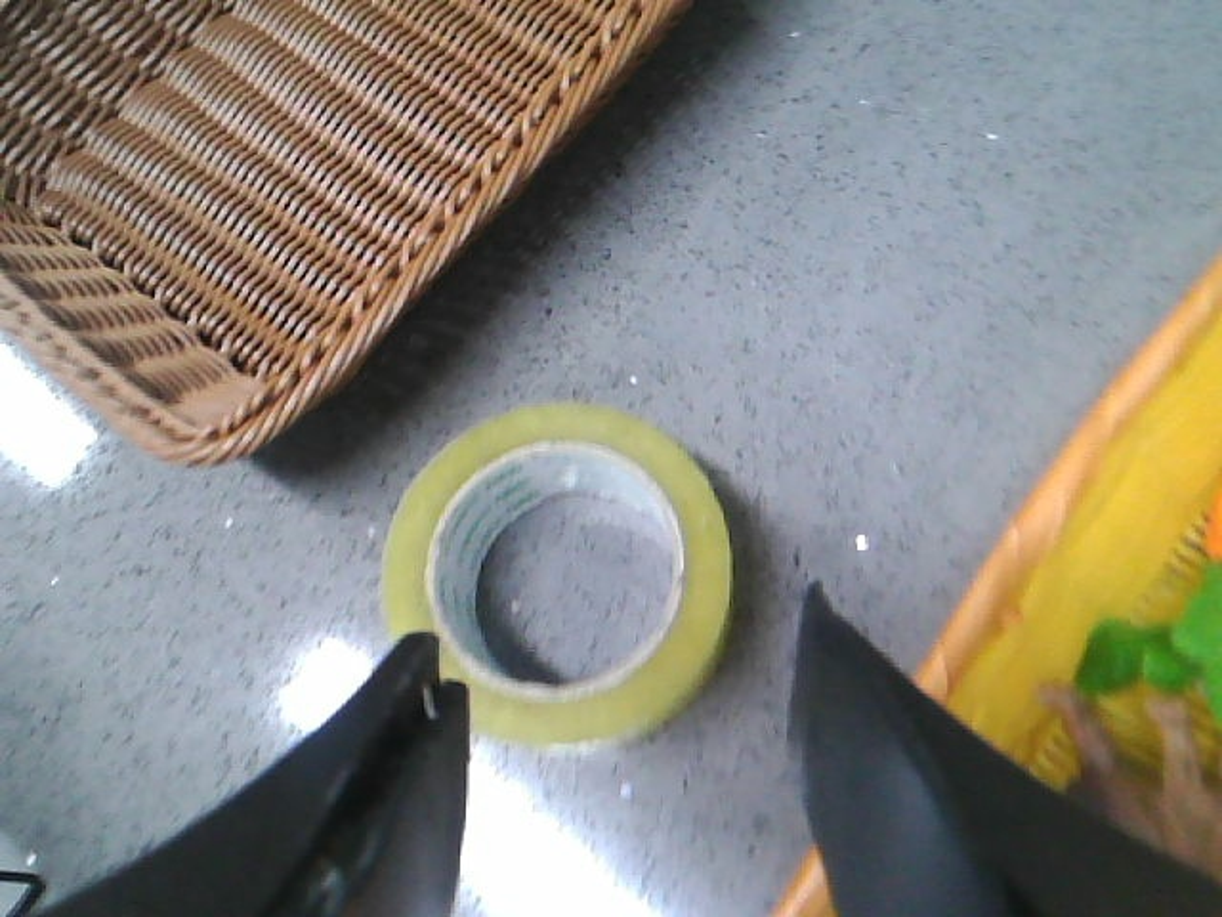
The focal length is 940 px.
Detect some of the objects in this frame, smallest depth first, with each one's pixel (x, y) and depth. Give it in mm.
- brown toy: [1179, 814]; 250 mm
- brown wicker basket: [1152, 383]; 269 mm
- orange toy: [1213, 541]; 284 mm
- clear tape roll: [443, 526]; 301 mm
- brown wicker basket: [212, 213]; 393 mm

